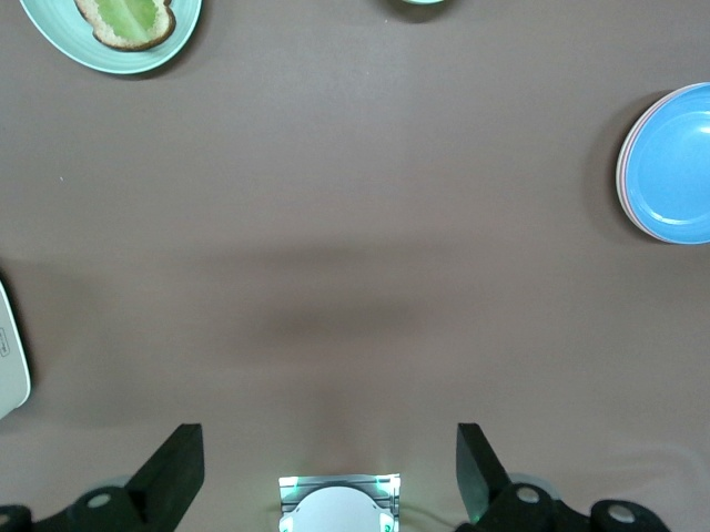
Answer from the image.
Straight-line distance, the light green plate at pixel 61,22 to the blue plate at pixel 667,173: 0.762 metres.
